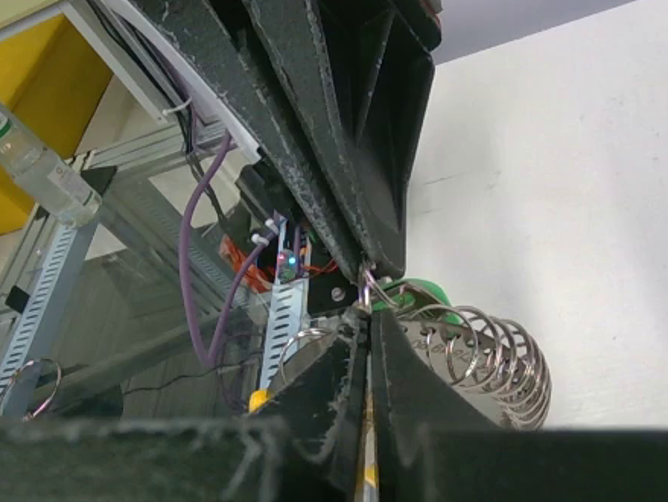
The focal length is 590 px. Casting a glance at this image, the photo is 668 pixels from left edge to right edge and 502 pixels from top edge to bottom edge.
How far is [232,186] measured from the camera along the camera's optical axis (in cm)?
81.0

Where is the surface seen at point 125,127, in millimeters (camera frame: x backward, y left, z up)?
(-2718, 931, 556)

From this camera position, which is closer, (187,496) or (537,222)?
(187,496)

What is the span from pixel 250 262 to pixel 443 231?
0.210 meters

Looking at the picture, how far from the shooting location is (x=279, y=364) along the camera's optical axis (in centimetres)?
55.3

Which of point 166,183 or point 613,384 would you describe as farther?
point 166,183

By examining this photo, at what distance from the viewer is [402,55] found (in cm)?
18.5

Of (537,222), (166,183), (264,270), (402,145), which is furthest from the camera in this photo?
(166,183)

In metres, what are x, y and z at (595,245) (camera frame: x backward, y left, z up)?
(-0.491, -0.224, 0.005)

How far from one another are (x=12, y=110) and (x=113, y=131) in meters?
0.416

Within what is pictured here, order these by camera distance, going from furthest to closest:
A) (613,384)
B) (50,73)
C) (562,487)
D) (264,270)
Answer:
(50,73) > (264,270) > (613,384) > (562,487)

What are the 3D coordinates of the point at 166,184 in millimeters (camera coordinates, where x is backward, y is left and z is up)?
(-1012, 279, 111)

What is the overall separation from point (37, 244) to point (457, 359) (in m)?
0.843

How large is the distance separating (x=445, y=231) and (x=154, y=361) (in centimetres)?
43.5

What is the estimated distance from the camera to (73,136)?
2727mm

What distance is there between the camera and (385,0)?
17.0 centimetres

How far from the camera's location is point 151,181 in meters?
0.947

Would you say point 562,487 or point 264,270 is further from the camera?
point 264,270

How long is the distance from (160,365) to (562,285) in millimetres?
526

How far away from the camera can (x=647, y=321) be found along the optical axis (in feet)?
1.420

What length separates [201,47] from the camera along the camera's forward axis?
145 millimetres

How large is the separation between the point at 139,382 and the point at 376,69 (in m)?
0.694

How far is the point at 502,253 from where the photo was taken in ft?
1.732
